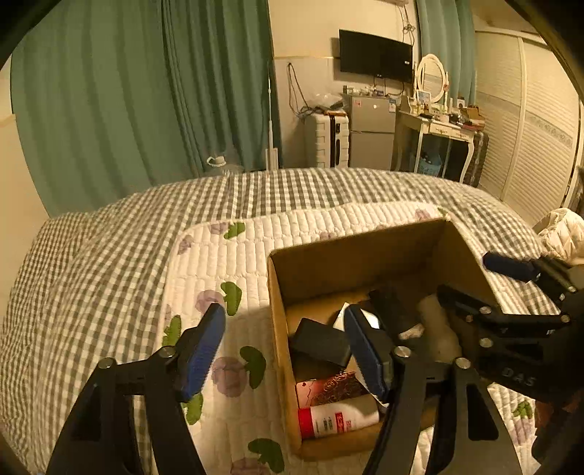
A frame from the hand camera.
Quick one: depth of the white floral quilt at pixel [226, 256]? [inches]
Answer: 13.3 inches.
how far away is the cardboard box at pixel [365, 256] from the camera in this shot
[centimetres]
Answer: 24.2 centimetres.
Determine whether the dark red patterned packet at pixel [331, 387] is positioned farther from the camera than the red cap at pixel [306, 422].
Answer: Yes.
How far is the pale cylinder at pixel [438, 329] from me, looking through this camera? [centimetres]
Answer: 20.3 centimetres.
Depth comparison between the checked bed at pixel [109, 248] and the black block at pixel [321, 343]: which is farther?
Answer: The checked bed.
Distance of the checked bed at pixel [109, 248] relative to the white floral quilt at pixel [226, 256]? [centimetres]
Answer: 22.1 centimetres.
